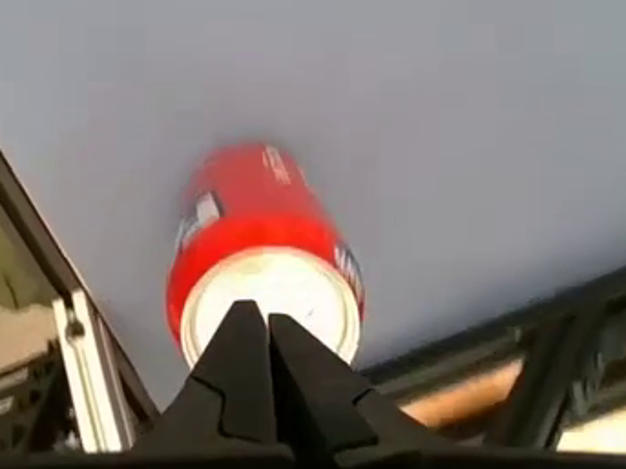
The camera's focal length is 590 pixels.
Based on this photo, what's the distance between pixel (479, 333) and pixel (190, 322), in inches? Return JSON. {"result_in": 7.8}
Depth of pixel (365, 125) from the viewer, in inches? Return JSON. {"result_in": 11.2}
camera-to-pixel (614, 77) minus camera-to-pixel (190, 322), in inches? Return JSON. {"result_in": 4.5}
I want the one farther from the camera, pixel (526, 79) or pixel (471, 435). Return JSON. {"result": "pixel (471, 435)"}
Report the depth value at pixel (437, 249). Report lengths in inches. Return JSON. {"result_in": 12.4}
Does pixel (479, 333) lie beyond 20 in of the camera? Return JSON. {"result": false}
